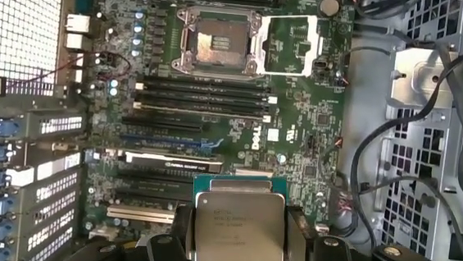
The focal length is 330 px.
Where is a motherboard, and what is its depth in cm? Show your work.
Pixel: (212, 71)
Edge pixels: (82, 92), (342, 113)
Apparent size = √((342 − 82)² + (113 − 92)²) = 261 px
Real size ≈ 29.2 cm
Depth = focal length × real size ÷ apparent size = 330 × 29.2 ÷ 261 = 36.9 cm
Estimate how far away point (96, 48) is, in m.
0.359
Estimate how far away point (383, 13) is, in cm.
37.0
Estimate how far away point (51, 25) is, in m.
0.311
